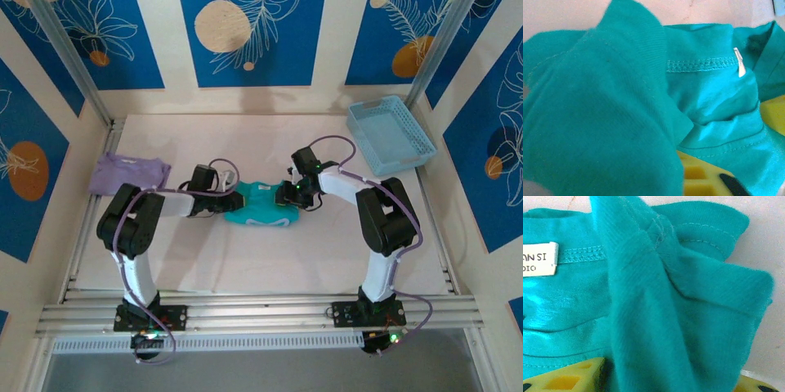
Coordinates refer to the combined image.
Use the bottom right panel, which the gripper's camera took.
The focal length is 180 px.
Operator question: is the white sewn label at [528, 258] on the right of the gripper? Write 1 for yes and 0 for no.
0
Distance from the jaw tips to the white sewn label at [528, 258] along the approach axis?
Around 0.031 m to go.
